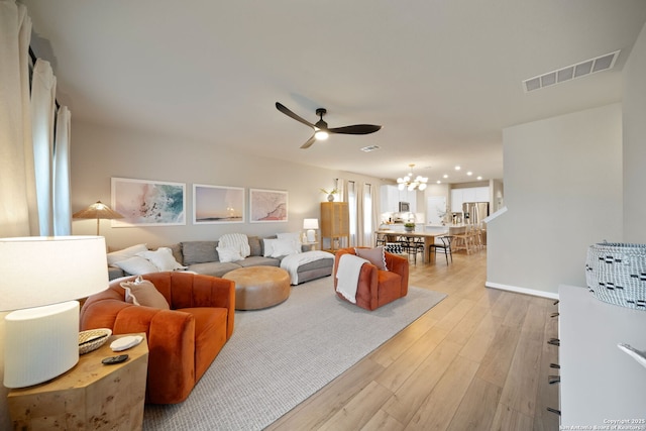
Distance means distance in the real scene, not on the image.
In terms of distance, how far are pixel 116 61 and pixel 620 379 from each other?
3.63 m

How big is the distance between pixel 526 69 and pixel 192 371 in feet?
12.5

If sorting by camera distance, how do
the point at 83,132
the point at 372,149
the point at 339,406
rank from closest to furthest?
the point at 339,406, the point at 83,132, the point at 372,149

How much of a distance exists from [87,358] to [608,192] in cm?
527

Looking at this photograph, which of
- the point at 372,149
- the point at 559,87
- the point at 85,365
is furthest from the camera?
the point at 372,149

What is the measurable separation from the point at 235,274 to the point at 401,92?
319 cm

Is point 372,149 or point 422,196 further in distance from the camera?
point 422,196

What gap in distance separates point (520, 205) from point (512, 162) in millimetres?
694

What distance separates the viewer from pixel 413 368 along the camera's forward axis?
193 centimetres

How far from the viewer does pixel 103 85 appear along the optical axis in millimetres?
2430

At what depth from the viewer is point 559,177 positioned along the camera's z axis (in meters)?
3.25

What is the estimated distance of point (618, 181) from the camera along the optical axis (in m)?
2.89

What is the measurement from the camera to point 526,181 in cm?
351

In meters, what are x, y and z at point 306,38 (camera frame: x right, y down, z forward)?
(-0.13, -1.38, 1.79)

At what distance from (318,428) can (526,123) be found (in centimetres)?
461

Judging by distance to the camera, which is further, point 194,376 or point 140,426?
point 194,376

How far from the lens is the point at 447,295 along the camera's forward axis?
141 inches

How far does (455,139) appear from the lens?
422 cm

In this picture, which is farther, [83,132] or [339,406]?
[83,132]

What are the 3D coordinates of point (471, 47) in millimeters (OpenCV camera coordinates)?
(1225, -1378, 1885)

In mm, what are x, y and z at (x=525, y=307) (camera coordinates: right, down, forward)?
(2721, 1235, 3080)

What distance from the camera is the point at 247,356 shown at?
2.07 meters

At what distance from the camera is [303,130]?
3635mm
